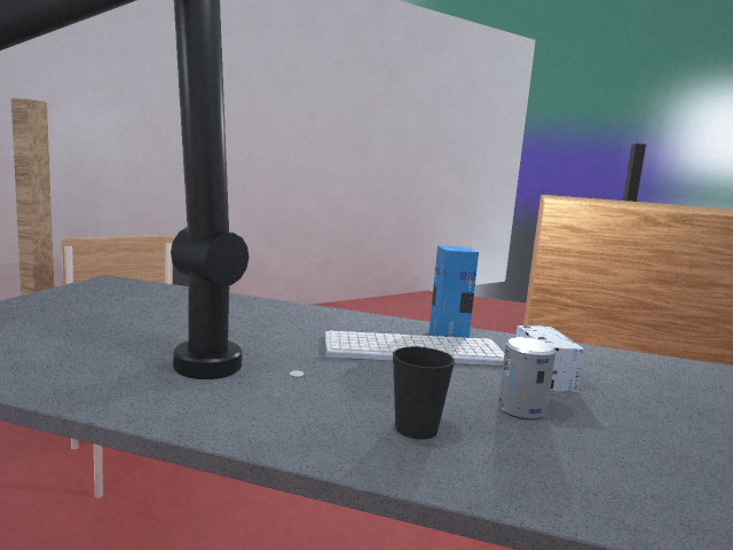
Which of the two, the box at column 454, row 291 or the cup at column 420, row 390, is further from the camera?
box
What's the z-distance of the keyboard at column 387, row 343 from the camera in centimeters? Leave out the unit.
113.5
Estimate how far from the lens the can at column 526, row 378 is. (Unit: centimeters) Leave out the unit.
86.1
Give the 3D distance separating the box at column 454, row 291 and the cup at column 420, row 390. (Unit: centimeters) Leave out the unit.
47.5
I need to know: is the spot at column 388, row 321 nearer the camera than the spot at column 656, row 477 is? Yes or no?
no
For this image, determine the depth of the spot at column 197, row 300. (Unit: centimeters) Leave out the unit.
92.0
